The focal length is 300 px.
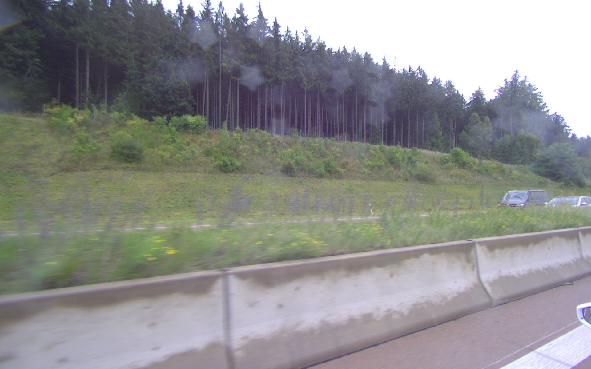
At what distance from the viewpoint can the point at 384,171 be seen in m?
45.1

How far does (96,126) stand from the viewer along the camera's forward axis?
114 ft

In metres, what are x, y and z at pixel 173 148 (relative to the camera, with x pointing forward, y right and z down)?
(32.95, -13.51, -4.03)

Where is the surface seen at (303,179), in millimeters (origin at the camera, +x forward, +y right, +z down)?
(35968, 665, -806)

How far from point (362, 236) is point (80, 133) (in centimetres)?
3327

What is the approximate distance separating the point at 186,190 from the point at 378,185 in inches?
979

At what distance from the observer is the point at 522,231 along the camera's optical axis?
17.1ft

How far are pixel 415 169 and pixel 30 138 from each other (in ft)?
157

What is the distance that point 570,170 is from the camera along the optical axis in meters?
75.6

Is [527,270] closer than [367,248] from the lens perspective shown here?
No

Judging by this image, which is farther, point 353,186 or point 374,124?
point 374,124

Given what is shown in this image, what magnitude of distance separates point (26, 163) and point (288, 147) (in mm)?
26939

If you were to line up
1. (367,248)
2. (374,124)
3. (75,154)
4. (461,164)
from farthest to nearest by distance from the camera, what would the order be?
1. (374,124)
2. (461,164)
3. (75,154)
4. (367,248)

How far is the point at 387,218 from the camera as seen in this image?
574cm

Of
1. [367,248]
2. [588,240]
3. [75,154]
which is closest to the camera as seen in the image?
[367,248]

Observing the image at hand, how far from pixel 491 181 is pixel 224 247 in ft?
223

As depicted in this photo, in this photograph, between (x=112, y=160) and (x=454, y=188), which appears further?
(x=454, y=188)

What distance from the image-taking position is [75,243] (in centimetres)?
305

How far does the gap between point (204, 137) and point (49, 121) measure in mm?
16074

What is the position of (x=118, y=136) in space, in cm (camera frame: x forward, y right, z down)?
(3293, -1953, -528)

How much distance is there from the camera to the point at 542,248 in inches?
206

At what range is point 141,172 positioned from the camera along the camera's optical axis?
91.1ft

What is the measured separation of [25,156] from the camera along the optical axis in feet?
83.1
